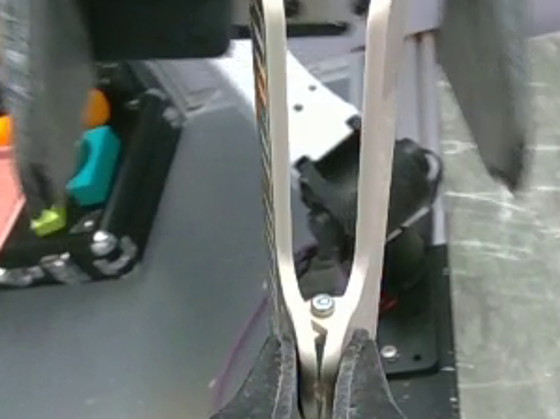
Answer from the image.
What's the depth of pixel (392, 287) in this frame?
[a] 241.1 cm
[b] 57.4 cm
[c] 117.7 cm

b

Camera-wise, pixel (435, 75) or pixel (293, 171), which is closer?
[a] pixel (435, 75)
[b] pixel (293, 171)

b

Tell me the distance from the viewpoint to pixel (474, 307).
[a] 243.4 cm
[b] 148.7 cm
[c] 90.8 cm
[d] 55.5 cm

d

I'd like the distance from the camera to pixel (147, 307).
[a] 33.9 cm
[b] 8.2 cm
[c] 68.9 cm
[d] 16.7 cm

c

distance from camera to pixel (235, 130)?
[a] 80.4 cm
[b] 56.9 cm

a

